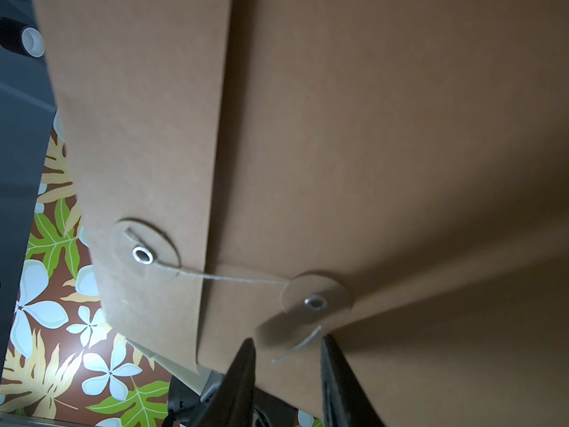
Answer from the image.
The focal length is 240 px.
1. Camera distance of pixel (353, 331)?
About 0.087 meters.
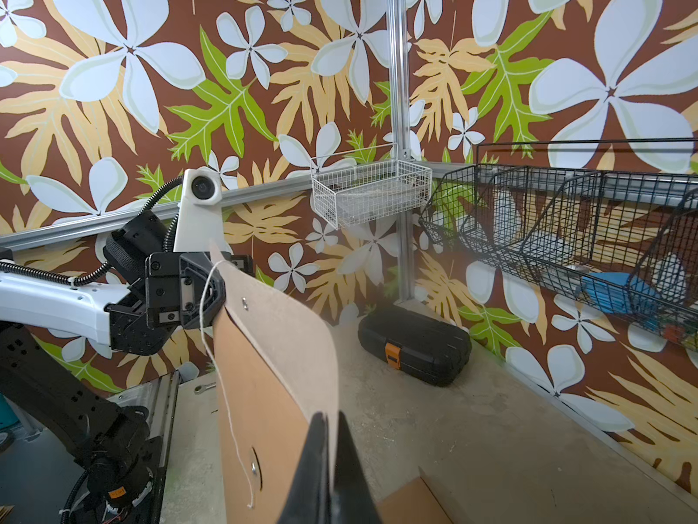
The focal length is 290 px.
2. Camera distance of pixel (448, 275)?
About 0.832 meters.
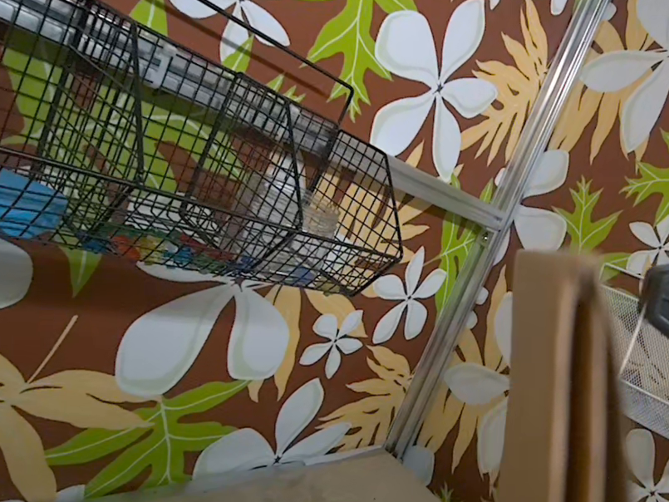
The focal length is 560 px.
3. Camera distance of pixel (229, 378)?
About 0.670 meters.
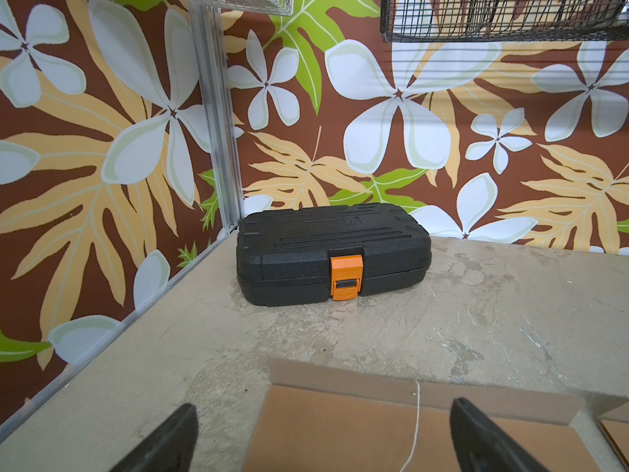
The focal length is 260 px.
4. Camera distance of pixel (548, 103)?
About 0.380 meters.
